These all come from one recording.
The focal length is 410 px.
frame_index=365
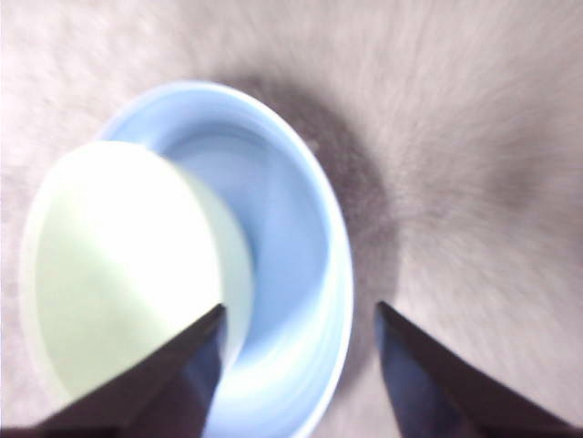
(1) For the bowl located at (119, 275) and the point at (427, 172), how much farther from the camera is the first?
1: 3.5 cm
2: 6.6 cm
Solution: 2
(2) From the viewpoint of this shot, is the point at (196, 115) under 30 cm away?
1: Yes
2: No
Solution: 1
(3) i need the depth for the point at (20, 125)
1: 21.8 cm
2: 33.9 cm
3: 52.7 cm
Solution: 2
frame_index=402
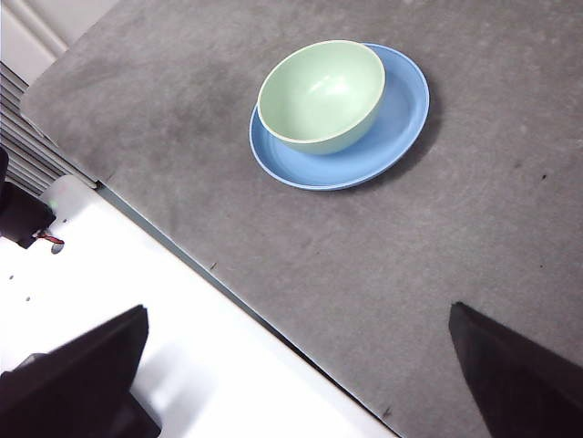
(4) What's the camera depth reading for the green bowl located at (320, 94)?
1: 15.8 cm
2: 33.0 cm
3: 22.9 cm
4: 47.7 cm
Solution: 4
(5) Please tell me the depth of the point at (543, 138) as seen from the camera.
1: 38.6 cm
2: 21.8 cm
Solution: 1
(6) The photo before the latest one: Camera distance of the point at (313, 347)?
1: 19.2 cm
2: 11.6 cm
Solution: 1
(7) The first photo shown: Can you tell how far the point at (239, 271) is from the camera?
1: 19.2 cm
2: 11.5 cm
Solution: 1
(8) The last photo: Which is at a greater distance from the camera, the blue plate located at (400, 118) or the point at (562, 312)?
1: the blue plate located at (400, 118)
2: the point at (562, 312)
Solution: 1
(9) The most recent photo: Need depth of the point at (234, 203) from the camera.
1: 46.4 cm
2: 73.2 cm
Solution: 1
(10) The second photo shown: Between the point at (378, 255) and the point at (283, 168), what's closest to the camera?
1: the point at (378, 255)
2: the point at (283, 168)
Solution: 1
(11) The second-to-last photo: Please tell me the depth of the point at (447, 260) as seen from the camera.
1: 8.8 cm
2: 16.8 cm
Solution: 2
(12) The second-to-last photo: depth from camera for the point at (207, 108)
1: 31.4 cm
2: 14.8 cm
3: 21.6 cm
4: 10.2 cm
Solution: 3
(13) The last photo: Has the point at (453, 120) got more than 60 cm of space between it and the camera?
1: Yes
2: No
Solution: 2
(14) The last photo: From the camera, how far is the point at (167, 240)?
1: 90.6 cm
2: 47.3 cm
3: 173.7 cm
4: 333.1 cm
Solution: 2
